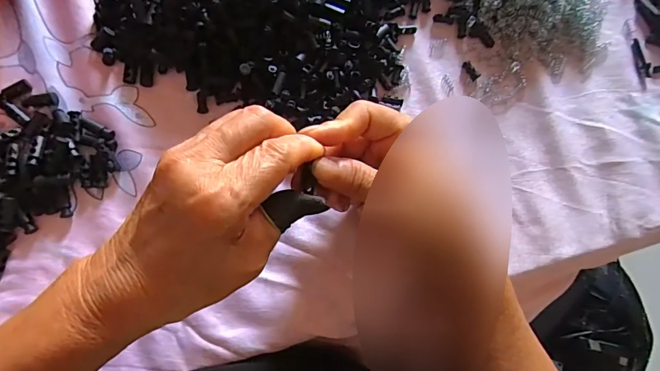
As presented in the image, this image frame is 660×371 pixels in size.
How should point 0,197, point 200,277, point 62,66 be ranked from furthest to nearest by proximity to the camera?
point 62,66 > point 0,197 > point 200,277

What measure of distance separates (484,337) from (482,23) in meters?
0.241

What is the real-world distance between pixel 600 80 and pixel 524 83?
66 millimetres

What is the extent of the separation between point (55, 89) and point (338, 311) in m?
0.274

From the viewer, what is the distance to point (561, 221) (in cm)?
32.3

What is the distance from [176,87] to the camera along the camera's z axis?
32.4 cm

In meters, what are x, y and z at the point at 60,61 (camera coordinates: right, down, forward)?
(-0.210, -0.097, 0.321)

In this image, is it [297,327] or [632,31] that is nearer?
[297,327]

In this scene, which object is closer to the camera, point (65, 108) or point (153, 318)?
point (153, 318)

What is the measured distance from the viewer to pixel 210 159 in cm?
20.0

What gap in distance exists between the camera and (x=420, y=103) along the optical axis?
0.331 meters

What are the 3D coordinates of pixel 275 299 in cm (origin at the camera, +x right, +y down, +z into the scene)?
(-4.0, 8.4, 30.5)

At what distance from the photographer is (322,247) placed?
1.025 feet

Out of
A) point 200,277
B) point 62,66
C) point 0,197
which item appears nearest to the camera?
point 200,277

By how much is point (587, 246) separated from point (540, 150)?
3.24 inches

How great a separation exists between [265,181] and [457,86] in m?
0.203

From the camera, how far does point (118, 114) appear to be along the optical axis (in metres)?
0.315

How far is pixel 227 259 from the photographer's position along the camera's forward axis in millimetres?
207

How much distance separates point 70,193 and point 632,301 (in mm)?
752

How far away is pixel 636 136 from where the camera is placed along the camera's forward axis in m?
0.333

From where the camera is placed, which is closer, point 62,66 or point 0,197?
point 0,197

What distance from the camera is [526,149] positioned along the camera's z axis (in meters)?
0.328

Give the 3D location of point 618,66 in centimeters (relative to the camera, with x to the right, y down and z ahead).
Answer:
(23.8, -9.8, 34.1)
